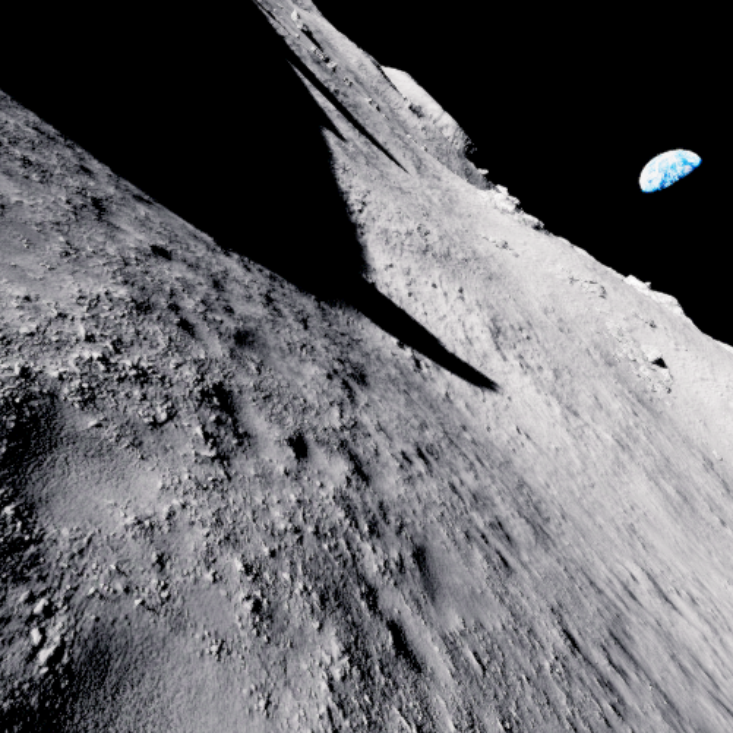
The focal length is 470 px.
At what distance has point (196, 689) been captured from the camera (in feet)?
6.96

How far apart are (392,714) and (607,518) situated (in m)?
16.4

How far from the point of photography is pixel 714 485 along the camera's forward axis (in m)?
34.6

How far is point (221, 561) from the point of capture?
2.91 metres

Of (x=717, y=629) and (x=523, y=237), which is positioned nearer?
(x=717, y=629)

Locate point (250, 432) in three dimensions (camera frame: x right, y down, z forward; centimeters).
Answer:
(-119, 68, 466)

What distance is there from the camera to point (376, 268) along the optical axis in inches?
1076

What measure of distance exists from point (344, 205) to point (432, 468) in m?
26.5

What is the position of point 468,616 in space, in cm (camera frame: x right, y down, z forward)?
(107, 266, 490)

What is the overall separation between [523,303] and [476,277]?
21.2 ft

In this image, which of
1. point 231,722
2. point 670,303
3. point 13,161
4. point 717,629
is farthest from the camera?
point 670,303

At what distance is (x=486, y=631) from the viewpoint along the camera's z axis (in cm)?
492

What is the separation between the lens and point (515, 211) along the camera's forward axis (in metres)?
79.0

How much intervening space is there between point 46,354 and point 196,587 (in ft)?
6.71

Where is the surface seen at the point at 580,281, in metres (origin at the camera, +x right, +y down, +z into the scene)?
(26.82, -10.54, 62.51)

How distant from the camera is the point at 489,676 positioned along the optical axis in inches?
166

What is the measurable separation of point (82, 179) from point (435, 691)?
8145 mm

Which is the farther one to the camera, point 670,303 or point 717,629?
point 670,303

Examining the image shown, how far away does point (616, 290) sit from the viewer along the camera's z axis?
65452 millimetres

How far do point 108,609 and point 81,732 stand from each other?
0.54 m

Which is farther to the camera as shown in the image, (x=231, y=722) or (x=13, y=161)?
(x=13, y=161)

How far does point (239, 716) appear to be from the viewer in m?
2.17

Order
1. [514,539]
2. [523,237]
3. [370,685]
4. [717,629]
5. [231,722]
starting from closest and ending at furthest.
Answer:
[231,722], [370,685], [514,539], [717,629], [523,237]
